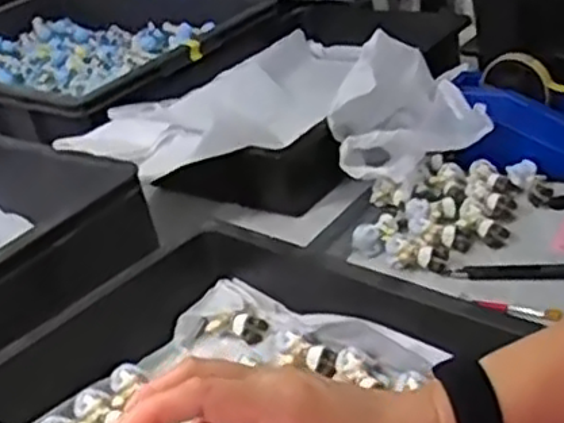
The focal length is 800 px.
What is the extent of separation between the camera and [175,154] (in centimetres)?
87.7

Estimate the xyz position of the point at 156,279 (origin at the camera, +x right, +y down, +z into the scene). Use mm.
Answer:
(-118, 64, 772)

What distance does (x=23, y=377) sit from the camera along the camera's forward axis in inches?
29.11

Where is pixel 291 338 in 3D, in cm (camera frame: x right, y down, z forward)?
(0.9, 10.5, 66.5)

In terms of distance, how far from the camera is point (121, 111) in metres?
0.99

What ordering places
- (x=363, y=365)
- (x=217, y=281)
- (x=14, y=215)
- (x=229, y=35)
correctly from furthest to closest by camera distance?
(x=229, y=35)
(x=14, y=215)
(x=217, y=281)
(x=363, y=365)

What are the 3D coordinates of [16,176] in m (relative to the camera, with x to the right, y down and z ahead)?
(-0.293, -0.040, 0.918)

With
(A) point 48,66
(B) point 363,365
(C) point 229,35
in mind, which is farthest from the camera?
(A) point 48,66

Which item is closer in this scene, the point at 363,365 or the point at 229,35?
the point at 363,365

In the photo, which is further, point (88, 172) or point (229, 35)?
point (229, 35)

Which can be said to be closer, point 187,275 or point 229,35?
point 187,275

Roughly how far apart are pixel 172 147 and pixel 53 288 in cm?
19.9

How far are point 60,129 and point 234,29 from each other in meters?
0.26

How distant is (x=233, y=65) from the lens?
1.10 m

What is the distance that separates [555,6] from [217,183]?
0.42 m

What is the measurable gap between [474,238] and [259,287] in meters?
0.21

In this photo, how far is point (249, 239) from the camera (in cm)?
70.2

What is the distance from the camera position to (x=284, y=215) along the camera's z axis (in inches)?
34.77

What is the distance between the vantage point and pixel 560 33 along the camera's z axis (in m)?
0.82

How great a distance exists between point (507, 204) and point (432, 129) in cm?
11.3

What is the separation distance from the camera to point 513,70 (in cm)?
79.1

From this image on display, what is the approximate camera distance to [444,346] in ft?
1.90

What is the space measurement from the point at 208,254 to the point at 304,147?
18.5 centimetres
